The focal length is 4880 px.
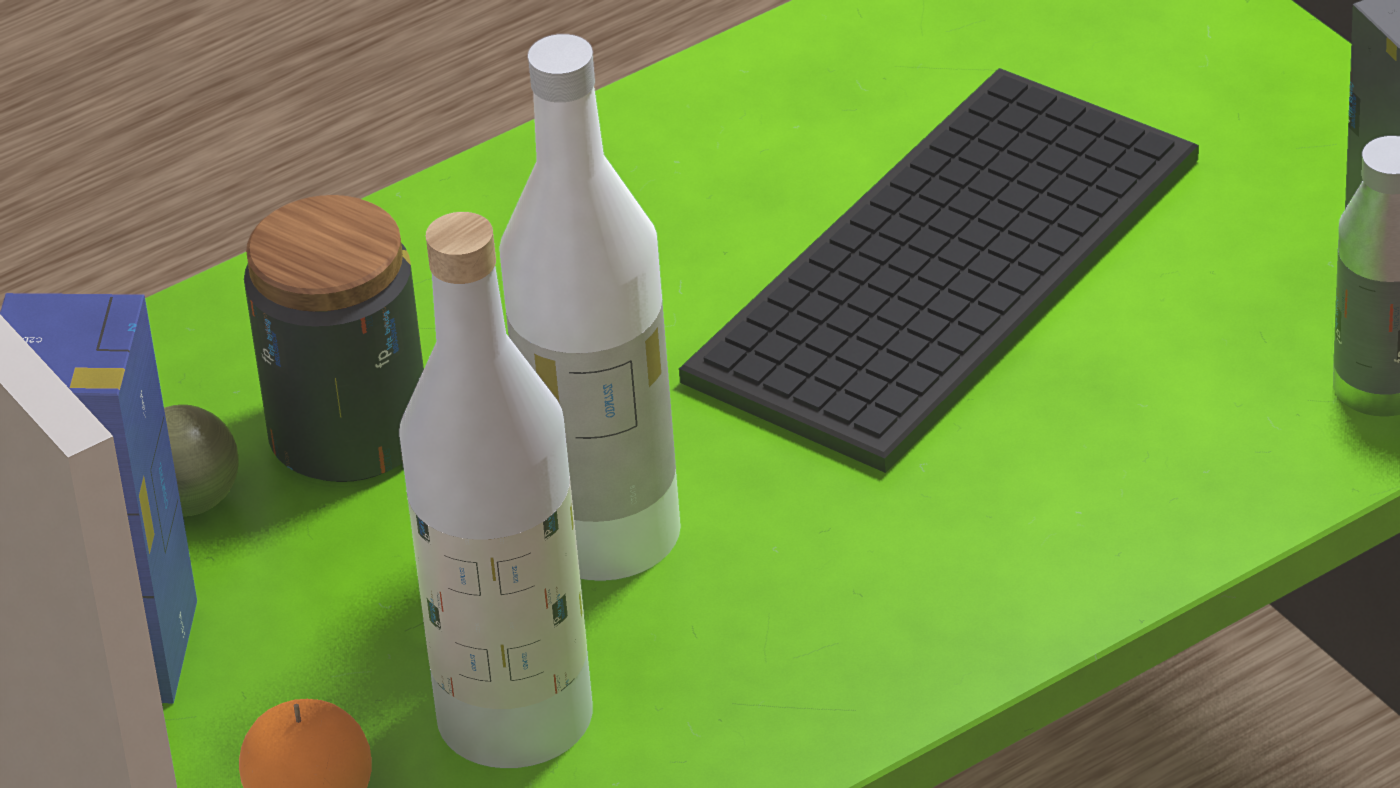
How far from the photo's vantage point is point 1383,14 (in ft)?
8.089

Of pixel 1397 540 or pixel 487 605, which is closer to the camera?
pixel 487 605

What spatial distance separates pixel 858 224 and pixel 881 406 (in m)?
0.147

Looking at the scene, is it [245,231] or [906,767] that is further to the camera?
[245,231]

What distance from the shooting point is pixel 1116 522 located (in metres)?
2.446

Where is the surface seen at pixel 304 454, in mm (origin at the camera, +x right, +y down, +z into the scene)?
(-202, 31, 2488)

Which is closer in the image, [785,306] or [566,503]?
[566,503]

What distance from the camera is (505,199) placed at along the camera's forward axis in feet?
8.754

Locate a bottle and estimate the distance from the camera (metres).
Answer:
(593, 321), 2.325 metres

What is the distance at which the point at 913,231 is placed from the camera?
102.39 inches

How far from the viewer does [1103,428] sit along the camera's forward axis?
2.500 meters

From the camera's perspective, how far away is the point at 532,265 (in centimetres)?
231.6

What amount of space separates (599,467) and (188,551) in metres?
0.211

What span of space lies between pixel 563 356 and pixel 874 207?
13.02 inches

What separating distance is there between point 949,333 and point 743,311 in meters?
0.111

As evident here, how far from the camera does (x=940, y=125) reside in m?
2.673

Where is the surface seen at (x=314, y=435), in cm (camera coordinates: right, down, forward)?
(-19.6, 2.1, 247.5)

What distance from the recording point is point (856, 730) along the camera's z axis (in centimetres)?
234.7
